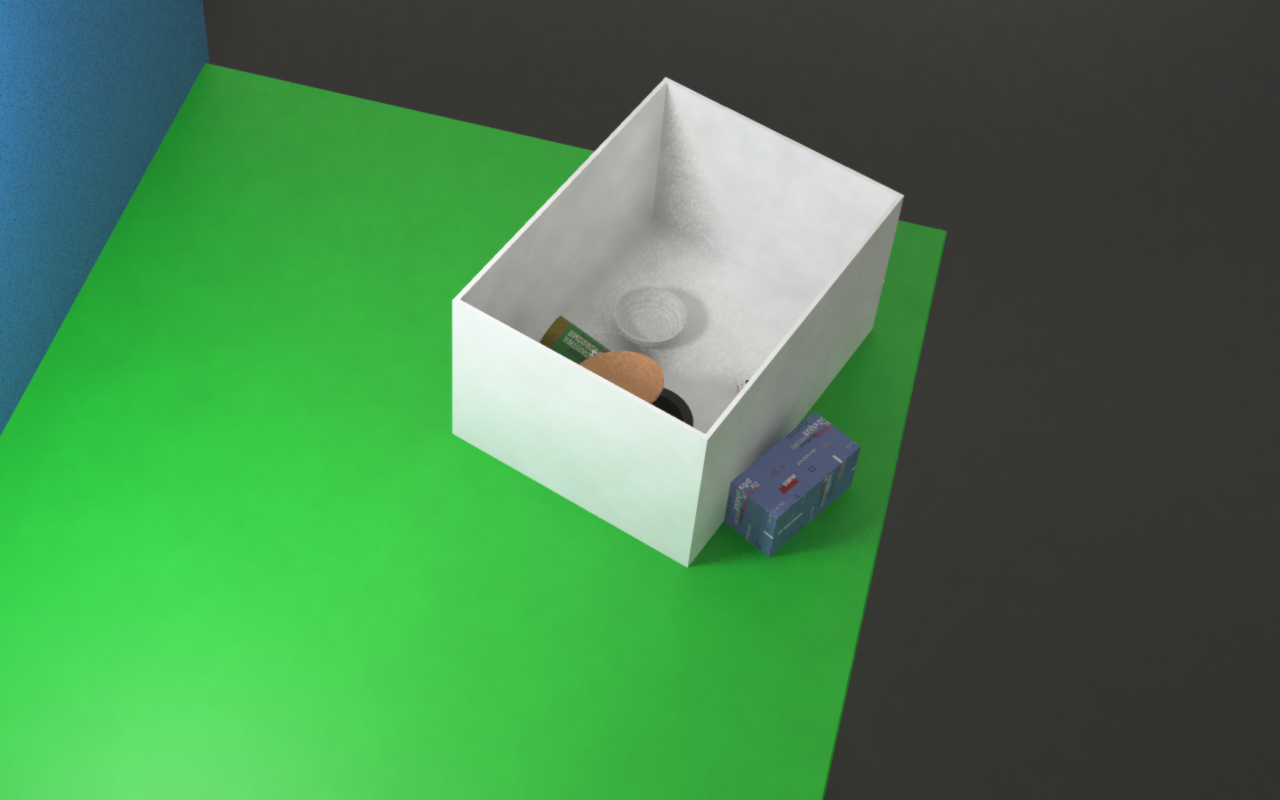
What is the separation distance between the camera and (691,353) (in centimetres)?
244.4

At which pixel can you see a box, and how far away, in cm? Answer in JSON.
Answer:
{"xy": [791, 484], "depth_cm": 225.5}

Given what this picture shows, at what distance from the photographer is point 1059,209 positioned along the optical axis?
355.1 centimetres

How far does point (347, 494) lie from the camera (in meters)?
2.30

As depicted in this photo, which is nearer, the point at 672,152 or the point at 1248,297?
the point at 672,152

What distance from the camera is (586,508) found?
2304mm

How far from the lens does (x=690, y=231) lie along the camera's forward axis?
254.8 centimetres

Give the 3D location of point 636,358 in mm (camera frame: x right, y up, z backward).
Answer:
(-4, 44, -2293)

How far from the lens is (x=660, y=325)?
2.46 m

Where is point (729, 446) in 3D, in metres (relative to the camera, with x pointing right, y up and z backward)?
(0.089, -0.046, -2.182)

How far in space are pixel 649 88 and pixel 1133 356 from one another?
0.92m

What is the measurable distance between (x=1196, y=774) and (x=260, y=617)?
136.7 centimetres

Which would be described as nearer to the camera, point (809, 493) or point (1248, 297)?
point (809, 493)

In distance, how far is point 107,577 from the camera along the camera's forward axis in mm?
2213

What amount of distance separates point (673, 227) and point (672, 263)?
5.7 centimetres

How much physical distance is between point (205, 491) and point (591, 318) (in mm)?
477

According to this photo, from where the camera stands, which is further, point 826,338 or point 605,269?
point 605,269

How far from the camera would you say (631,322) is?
2461 mm
